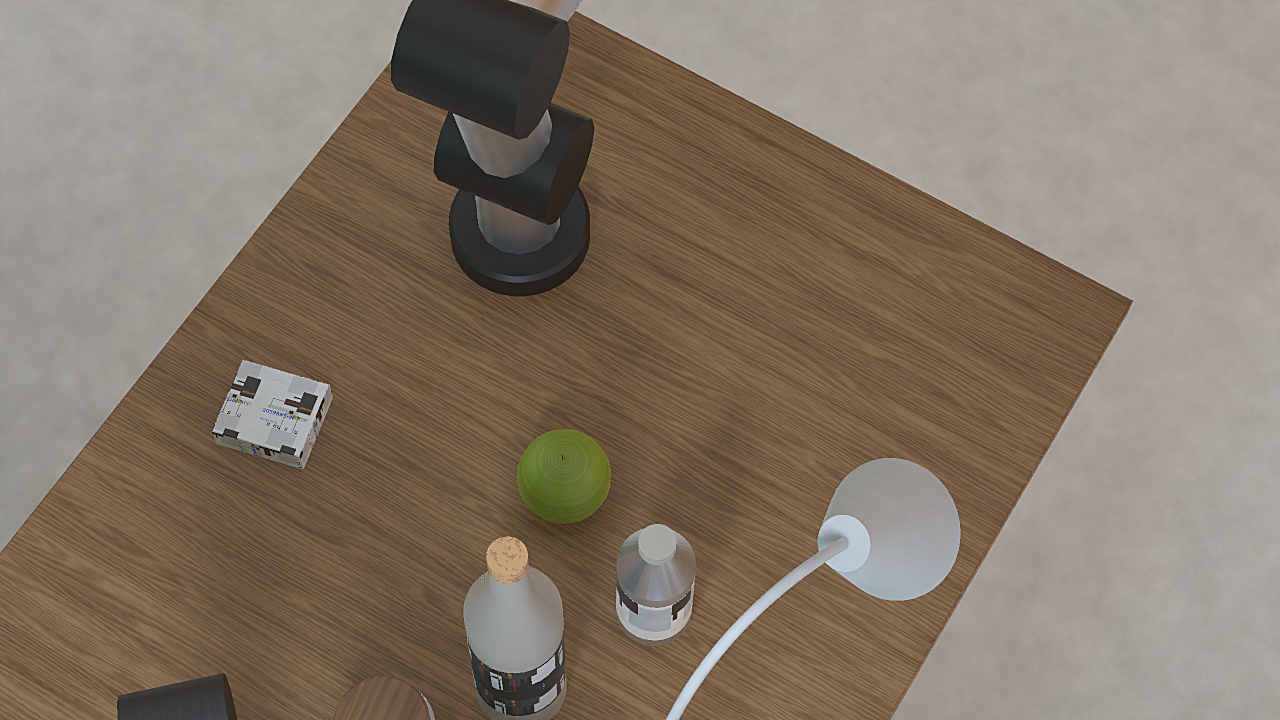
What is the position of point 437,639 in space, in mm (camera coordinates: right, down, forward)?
(-171, 236, 1905)

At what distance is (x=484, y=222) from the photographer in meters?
2.005

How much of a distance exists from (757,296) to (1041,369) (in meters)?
0.264

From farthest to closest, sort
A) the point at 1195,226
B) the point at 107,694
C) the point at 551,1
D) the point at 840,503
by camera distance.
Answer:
the point at 1195,226 > the point at 107,694 > the point at 551,1 > the point at 840,503

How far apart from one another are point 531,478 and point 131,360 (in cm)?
119.6

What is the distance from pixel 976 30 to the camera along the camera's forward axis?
3.194m

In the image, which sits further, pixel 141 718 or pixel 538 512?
pixel 538 512

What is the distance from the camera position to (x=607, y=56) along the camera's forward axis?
2.166 meters

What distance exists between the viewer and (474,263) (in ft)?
6.645

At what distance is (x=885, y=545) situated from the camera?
157.2cm

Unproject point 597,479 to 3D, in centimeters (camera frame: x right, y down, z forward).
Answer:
(-3.6, 10.1, 190.4)

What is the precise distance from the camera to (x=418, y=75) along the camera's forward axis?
171.5 centimetres

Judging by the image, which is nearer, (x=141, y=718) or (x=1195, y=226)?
(x=141, y=718)

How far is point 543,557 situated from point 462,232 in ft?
1.024

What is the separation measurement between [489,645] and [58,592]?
44.0 centimetres

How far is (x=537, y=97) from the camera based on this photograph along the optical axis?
68.44 inches

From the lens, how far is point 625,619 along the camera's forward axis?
187.7 cm
